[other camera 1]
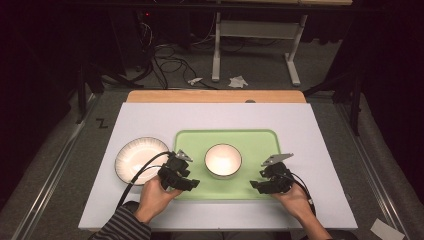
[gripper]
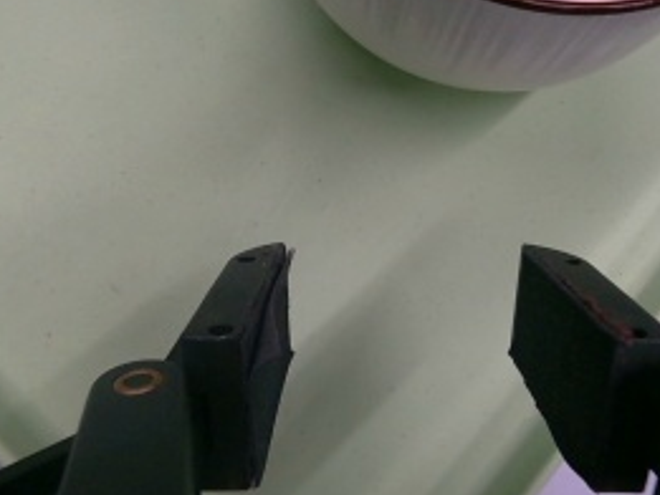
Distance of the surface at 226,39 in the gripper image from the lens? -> Roughly 21.5 cm.
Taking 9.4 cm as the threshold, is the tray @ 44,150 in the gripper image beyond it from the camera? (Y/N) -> Y.
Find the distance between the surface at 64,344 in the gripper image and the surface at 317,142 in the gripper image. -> Roughly 11.3 cm.
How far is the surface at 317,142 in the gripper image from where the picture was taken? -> Roughly 20.9 cm.
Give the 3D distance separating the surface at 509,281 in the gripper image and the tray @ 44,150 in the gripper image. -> Roughly 17.5 cm.
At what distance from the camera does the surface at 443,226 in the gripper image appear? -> Roughly 20.6 cm.
